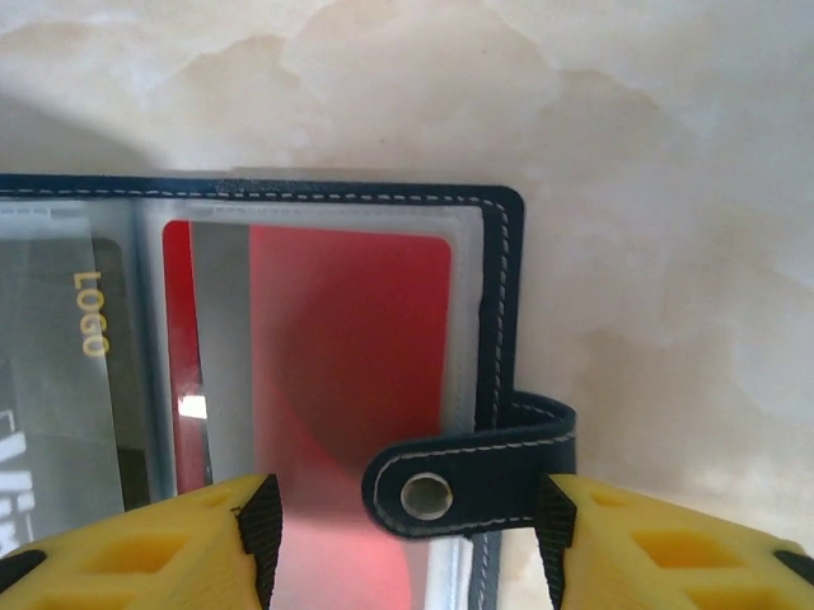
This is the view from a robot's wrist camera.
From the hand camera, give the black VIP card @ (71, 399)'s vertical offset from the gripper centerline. up 11 mm
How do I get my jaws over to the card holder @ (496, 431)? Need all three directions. right 16 mm, up 11 mm, forward 6 mm
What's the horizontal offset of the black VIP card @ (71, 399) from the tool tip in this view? left 70 mm
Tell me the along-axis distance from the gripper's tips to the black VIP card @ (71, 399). approx. 16 mm
